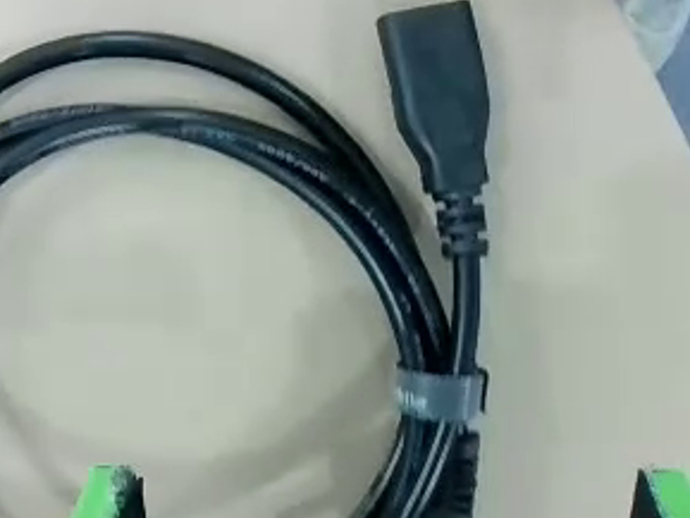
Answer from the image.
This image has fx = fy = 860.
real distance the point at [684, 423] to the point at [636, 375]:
2.4 cm
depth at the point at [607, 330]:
23.0 cm
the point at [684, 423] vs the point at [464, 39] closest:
the point at [464, 39]
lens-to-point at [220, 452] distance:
22.5 cm
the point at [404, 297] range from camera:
20.8 cm
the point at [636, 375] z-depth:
23.4 cm
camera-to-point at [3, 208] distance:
20.7 cm
